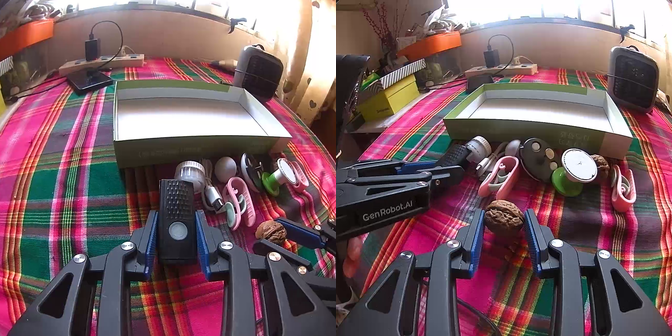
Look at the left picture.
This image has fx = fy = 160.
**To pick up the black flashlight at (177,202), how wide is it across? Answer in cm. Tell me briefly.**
The width of the black flashlight at (177,202) is 2.6 cm.

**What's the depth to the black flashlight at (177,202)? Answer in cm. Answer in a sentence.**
The camera sees the black flashlight at (177,202) at a depth of 11.8 cm.

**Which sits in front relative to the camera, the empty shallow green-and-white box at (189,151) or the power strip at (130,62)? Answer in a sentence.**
Of the power strip at (130,62) and the empty shallow green-and-white box at (189,151), the one nearer the lens is the empty shallow green-and-white box.

